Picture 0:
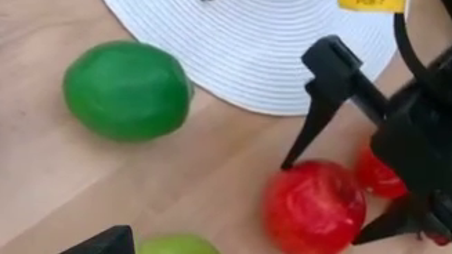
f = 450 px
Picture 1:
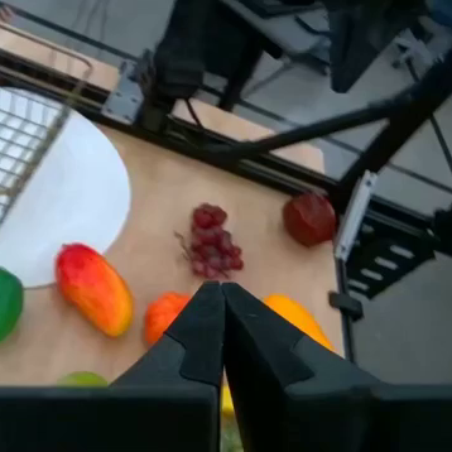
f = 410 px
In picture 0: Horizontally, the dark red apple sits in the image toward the right.
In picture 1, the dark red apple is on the right.
